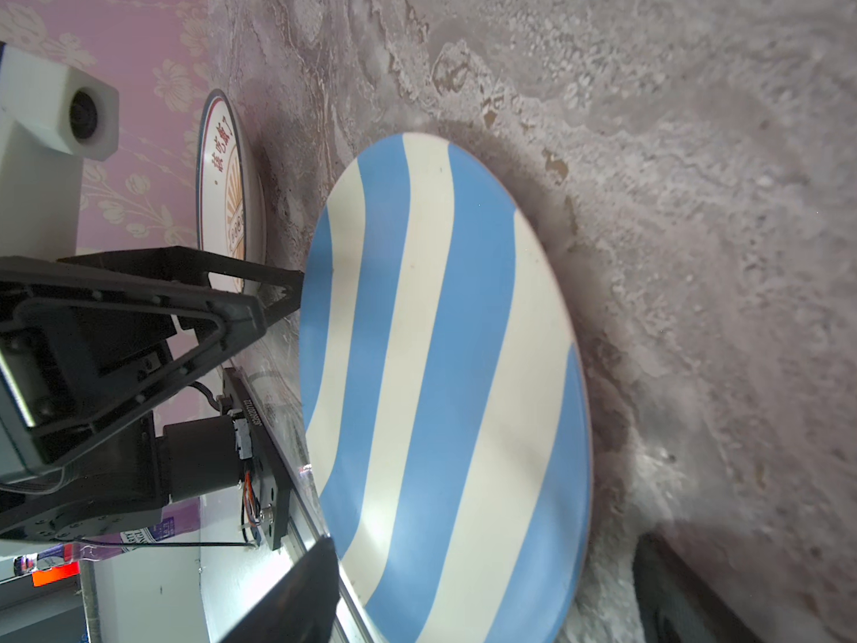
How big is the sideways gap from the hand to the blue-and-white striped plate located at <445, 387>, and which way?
left 1.3 cm
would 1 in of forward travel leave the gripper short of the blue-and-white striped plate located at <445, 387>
yes
